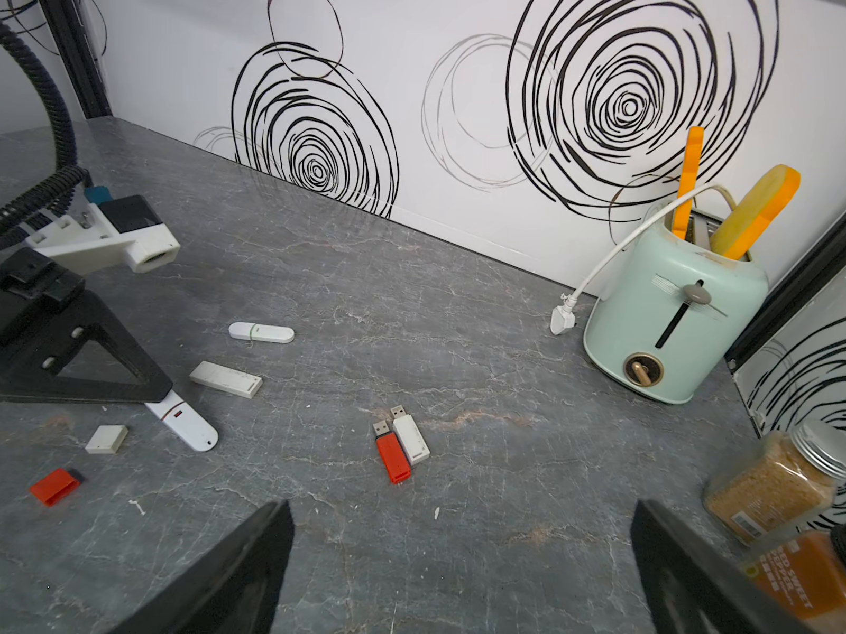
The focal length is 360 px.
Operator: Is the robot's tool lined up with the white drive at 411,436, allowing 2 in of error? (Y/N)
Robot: N
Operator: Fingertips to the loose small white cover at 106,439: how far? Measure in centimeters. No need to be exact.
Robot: 31 cm
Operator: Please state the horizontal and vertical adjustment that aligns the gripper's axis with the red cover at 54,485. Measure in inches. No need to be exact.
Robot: left 11 in and down 4 in
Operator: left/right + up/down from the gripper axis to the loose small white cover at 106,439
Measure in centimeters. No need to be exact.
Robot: left 26 cm and down 10 cm
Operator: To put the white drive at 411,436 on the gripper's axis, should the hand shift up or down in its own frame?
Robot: down
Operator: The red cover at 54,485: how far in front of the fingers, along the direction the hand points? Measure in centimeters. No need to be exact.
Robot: 10 cm
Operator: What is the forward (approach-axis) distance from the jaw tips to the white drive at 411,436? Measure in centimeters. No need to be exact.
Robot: 18 cm
